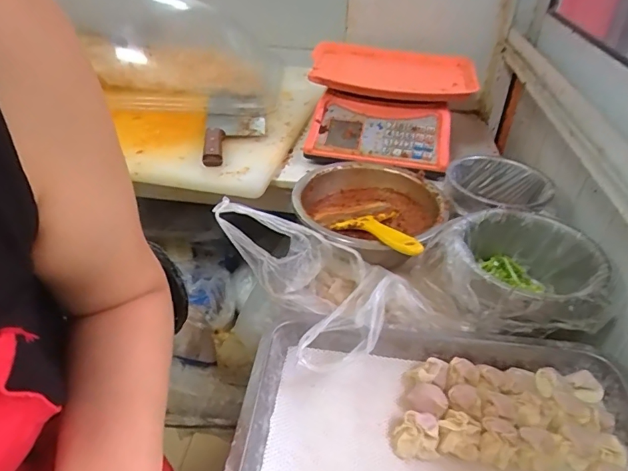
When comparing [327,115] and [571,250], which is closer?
[571,250]

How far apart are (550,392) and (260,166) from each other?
48.7 centimetres

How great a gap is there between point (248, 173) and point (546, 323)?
0.442 m

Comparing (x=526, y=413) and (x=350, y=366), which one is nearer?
(x=526, y=413)

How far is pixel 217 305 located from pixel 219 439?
0.377 m

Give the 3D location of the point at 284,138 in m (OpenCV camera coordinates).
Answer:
(-0.051, -0.168, 0.805)

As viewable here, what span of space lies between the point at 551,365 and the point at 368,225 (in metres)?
0.241

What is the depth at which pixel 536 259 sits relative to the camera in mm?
554

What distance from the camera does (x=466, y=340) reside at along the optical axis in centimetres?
46.0

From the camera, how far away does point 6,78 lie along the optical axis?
19.1cm

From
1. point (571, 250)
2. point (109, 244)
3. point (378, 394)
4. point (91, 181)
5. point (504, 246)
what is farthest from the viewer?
point (504, 246)

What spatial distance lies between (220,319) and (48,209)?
0.860 metres

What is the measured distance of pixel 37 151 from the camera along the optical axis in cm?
21.5

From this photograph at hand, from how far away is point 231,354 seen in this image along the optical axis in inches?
44.47

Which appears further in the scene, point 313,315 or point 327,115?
point 327,115

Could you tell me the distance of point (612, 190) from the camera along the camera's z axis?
1.498 ft

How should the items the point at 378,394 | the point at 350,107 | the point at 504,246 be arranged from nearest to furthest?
the point at 378,394 → the point at 504,246 → the point at 350,107

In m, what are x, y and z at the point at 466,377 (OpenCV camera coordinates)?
(0.144, 0.133, 0.438)

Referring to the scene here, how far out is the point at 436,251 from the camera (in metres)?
0.526

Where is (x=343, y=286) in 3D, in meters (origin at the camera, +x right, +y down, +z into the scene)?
(0.034, 0.060, 0.546)

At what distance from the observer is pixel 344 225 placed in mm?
582

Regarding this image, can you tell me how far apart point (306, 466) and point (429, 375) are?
0.458 feet

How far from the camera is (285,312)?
18.50 inches
